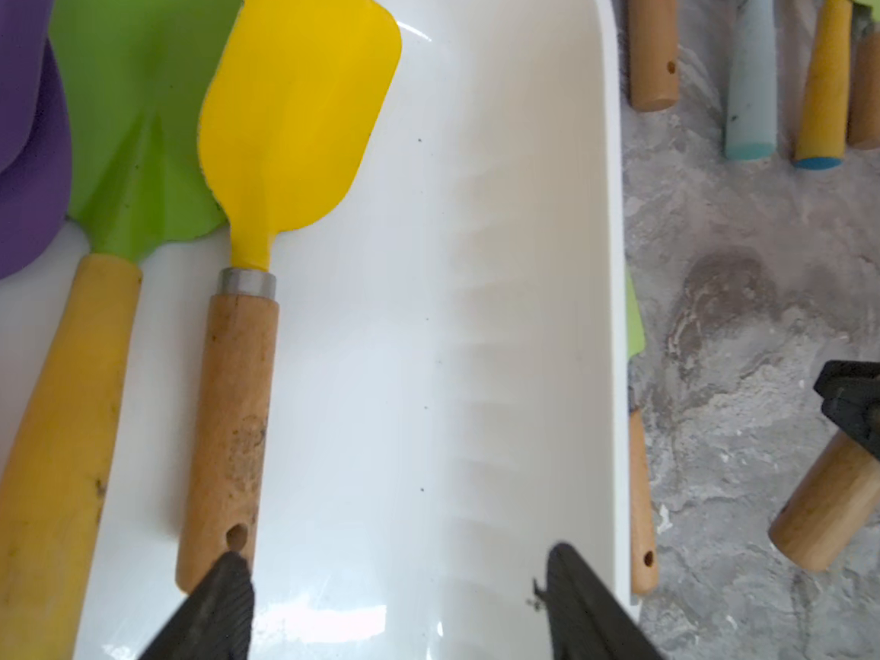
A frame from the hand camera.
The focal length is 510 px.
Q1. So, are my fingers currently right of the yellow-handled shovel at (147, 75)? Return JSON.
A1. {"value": true}

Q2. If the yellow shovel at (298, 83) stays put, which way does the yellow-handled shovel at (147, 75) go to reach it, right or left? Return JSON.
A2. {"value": "right"}

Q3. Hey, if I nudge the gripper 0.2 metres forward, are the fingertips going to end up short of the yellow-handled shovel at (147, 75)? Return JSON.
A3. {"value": false}

